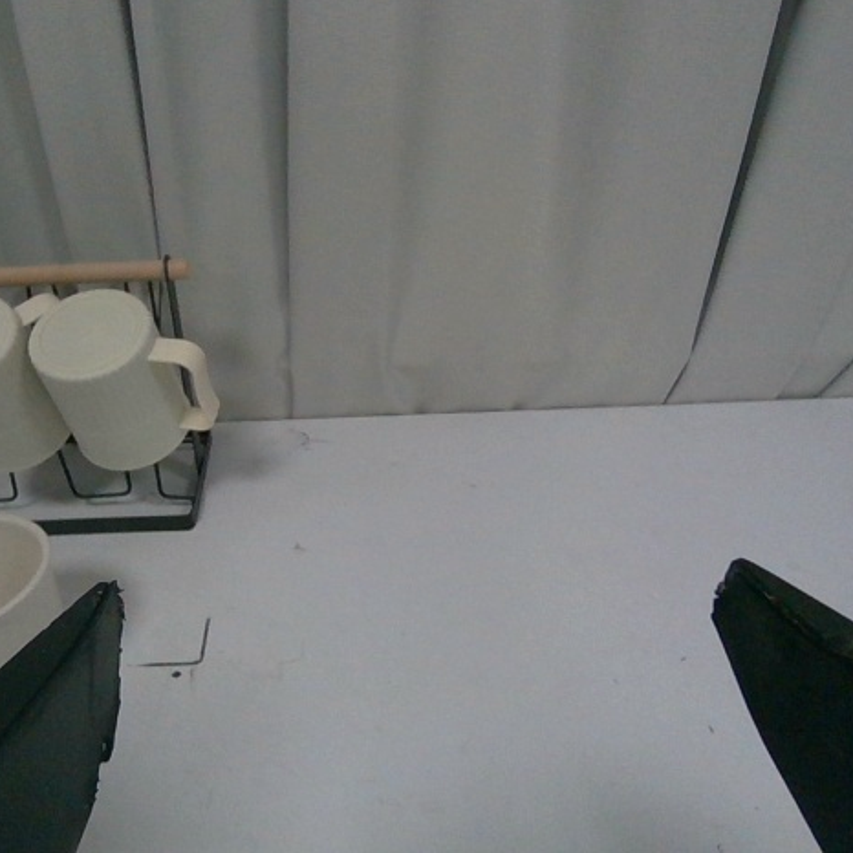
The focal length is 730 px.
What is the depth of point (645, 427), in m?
0.631
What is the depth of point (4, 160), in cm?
49.5
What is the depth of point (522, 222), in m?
0.538
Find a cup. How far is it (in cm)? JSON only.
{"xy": [107, 368], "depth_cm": 41.6}
